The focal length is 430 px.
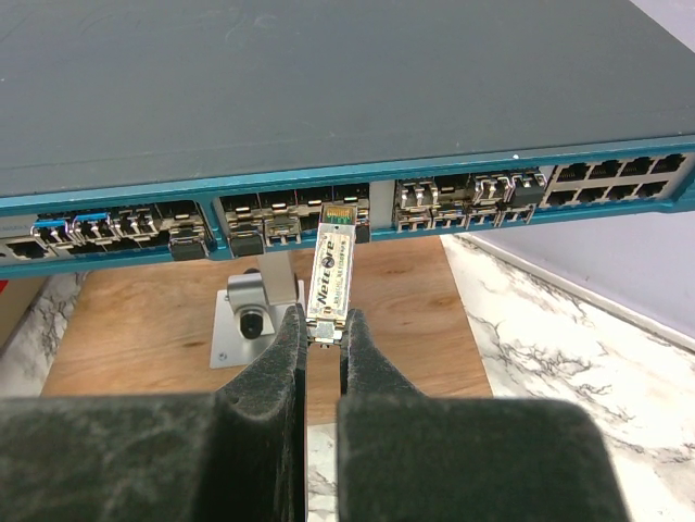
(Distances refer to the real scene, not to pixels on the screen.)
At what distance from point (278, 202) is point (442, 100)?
0.08 meters

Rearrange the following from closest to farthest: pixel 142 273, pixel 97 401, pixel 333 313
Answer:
pixel 97 401
pixel 333 313
pixel 142 273

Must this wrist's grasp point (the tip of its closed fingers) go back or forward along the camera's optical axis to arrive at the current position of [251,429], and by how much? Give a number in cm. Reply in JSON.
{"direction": "back", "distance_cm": 10.1}

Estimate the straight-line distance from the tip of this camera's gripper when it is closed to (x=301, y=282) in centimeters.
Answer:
34.3

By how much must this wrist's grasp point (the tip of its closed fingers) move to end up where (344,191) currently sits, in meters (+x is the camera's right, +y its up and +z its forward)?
(0.003, 0.048, 0.018)

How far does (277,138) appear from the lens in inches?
6.58

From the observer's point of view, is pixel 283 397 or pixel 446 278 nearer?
pixel 283 397

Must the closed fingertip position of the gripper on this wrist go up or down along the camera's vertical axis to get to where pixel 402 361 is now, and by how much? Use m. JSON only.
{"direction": "down", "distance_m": 0.077}

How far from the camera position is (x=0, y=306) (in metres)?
0.46

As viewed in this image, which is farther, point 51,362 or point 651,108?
point 51,362

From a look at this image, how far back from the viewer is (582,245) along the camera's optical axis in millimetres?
465

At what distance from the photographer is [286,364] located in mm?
96

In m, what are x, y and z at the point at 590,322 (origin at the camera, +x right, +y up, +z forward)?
(0.258, -0.063, 0.456)

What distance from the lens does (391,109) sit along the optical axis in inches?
7.00

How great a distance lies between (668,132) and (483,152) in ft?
0.25

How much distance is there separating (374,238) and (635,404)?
0.36 metres

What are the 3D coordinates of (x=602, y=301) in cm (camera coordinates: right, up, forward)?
(28.0, -4.2, 47.1)

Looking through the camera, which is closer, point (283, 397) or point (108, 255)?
point (283, 397)

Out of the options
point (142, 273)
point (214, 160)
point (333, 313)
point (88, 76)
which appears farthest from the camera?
point (142, 273)

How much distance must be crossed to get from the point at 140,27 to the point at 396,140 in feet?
0.54

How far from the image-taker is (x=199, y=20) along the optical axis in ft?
0.76

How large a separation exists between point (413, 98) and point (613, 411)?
14.43 inches

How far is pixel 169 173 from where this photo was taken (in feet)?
0.52

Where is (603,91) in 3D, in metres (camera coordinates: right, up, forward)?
(0.111, 0.075, 0.184)

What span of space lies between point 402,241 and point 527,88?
345mm

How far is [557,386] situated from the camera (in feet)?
1.35

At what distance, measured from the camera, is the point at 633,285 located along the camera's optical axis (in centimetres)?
45.3
